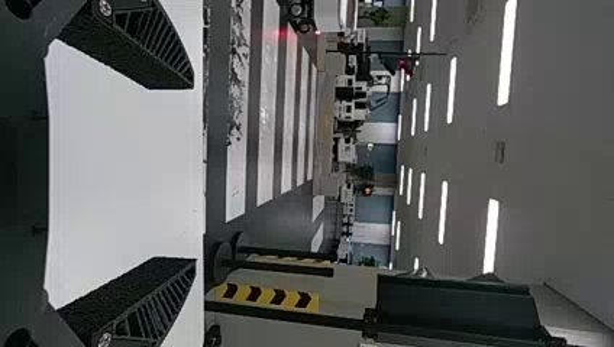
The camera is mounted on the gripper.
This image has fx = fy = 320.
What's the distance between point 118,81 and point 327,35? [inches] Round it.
260 in
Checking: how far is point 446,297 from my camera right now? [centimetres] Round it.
149 cm
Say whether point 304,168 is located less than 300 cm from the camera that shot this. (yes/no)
no
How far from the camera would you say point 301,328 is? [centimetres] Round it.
227 cm
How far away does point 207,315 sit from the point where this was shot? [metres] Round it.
2.29 m
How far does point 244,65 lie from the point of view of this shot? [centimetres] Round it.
271 cm
